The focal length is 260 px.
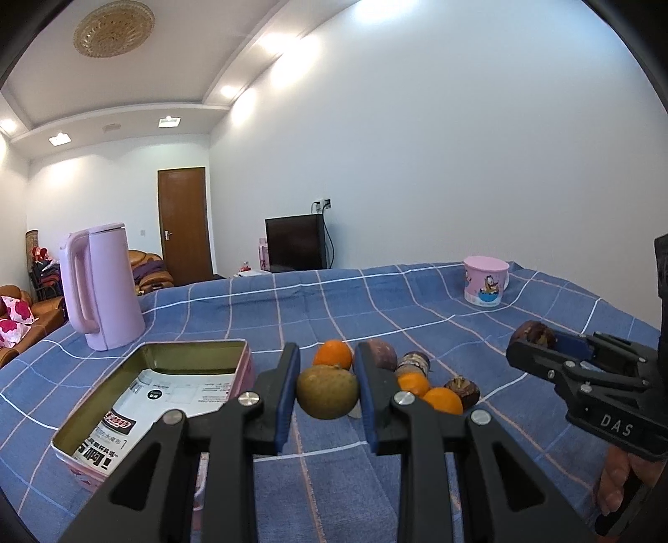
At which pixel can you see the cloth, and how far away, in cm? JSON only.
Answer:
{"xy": [417, 317], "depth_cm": 41.4}

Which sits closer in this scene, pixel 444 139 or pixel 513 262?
pixel 513 262

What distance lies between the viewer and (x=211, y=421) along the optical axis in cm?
7.0

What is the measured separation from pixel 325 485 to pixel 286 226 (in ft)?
6.47

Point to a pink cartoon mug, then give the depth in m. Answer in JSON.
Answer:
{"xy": [484, 282], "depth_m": 0.425}

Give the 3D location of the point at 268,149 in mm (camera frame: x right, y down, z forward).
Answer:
(-585, -1362, 2256)

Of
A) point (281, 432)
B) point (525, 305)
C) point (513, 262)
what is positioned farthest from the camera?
point (513, 262)

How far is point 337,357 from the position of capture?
250 mm

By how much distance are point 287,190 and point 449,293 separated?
1960 millimetres

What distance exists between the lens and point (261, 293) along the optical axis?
473mm

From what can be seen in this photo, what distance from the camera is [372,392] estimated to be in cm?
8.2

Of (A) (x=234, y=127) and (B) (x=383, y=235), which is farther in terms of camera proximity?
(A) (x=234, y=127)

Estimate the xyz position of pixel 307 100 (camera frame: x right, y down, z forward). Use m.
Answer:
(-0.161, -1.523, 1.701)

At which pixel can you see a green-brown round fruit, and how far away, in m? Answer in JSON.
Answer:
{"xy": [327, 397], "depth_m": 0.092}

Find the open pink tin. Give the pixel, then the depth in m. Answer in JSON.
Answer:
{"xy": [167, 359], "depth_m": 0.263}

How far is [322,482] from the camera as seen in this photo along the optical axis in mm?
138

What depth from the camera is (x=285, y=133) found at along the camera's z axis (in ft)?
6.55

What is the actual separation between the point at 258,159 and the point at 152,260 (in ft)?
7.14

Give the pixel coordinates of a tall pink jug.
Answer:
(104, 288)

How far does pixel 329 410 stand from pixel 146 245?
437.6 centimetres

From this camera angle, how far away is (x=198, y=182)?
12.326 ft

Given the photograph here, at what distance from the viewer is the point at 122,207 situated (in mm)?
2915
